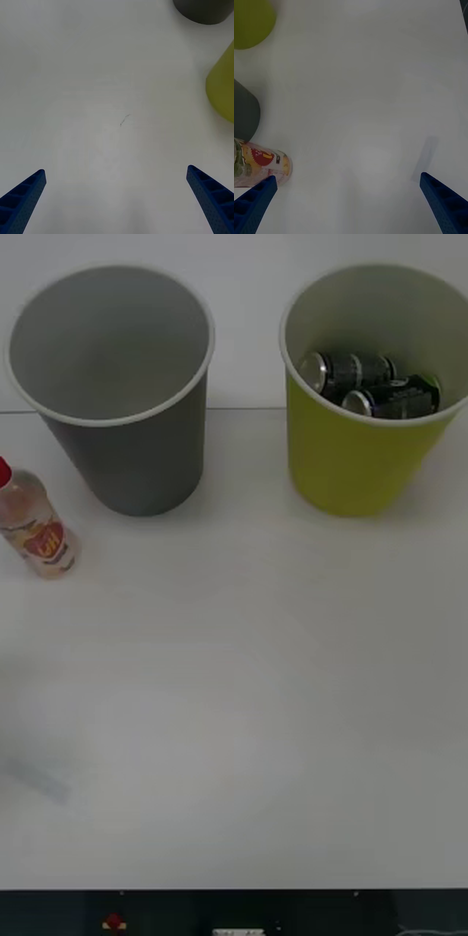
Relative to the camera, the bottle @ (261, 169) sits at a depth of 27.3 cm.
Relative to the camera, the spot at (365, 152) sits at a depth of 33.6 cm.
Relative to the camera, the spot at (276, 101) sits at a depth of 41.1 cm.
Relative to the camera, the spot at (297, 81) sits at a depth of 41.6 cm.
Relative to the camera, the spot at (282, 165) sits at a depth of 32.4 cm.
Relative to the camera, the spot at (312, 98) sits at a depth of 39.4 cm.
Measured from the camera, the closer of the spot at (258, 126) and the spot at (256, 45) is the spot at (258, 126).
